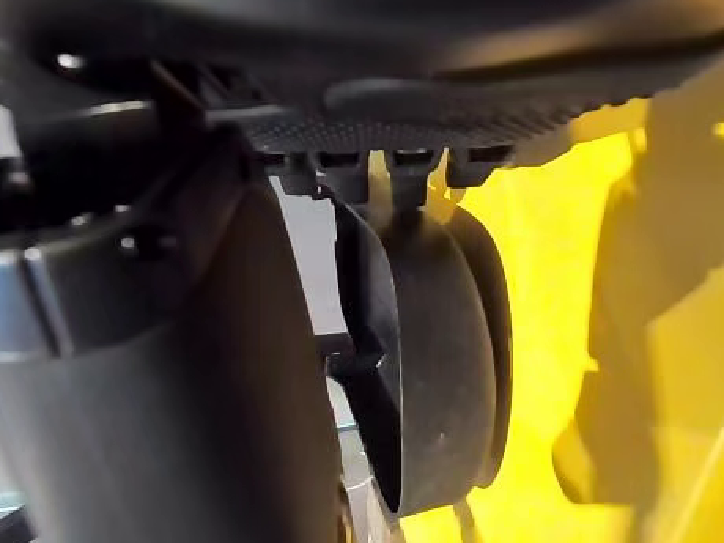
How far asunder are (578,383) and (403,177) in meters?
0.078

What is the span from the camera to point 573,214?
0.440ft

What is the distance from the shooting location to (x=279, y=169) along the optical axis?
107mm

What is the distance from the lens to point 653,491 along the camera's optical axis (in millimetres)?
121

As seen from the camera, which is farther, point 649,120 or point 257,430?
point 649,120

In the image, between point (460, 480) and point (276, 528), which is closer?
point (276, 528)

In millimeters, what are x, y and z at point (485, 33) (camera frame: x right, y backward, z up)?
(14, -55, 27)

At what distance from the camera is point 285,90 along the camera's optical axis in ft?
0.207

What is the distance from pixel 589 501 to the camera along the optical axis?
145mm

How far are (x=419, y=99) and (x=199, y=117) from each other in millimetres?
30

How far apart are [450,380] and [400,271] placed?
0.043 meters

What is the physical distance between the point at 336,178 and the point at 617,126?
0.069 metres

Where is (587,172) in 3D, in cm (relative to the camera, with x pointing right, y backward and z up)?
(5.9, -12.7, 2.6)

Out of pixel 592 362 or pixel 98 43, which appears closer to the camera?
pixel 98 43

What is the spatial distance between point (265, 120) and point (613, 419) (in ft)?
0.386

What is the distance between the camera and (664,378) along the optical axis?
11.2 cm

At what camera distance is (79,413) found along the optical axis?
1.89 inches

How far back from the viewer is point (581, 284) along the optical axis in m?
0.135

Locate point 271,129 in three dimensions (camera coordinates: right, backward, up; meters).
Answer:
(-0.014, -0.075, 0.023)

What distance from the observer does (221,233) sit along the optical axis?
0.187 ft

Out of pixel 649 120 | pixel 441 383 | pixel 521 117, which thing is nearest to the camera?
pixel 521 117

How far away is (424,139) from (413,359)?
97mm

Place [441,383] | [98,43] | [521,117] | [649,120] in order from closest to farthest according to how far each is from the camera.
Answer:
[98,43]
[521,117]
[649,120]
[441,383]
